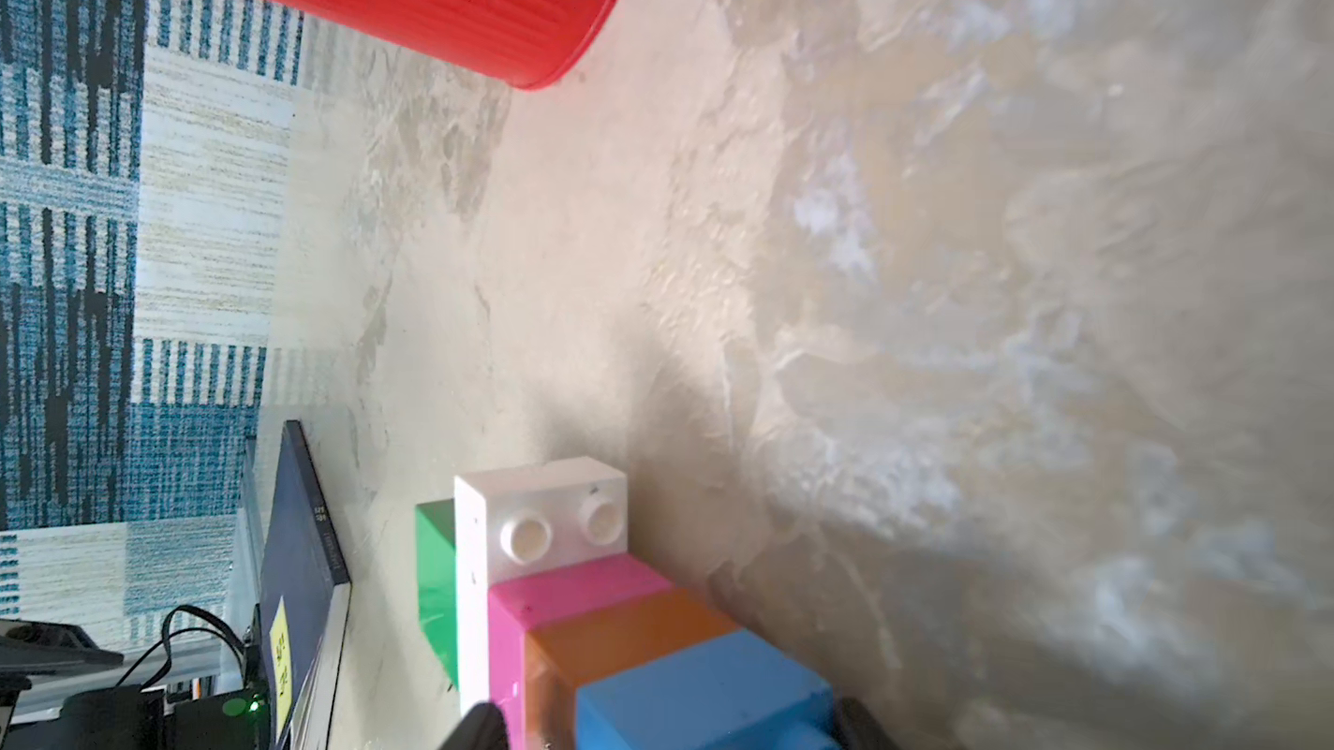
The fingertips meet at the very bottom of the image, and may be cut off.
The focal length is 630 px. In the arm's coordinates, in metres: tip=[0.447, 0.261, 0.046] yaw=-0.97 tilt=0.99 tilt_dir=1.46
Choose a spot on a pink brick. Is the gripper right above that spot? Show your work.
Pink brick: pixel (578, 589)
Going straight down, the gripper lands at: (669, 747)
Gap right in the picture ~ -0.027 m
Gap up in the picture ~ 0.017 m
Picture right, in the arm's axes = (cos(yaw), sin(yaw)) = (cos(-0.97), sin(-0.97)) = (0.565, -0.825)
Picture up, in the arm's axes = (-sin(yaw), cos(yaw)) = (0.825, 0.565)
Move = gap right * picture right + gap up * picture up = -0.027 * (0.565, -0.825) + 0.017 * (0.825, 0.565) = (-0.001, 0.032) m
Goal = tip + move = (0.447, 0.261) + (-0.001, 0.032) = (0.446, 0.293) m
Distance to move = sqrt((-0.001)**2 + 0.032**2) = 0.032 m
Lined up (within 0.02 m)? 0.032 >= 0.02, so no
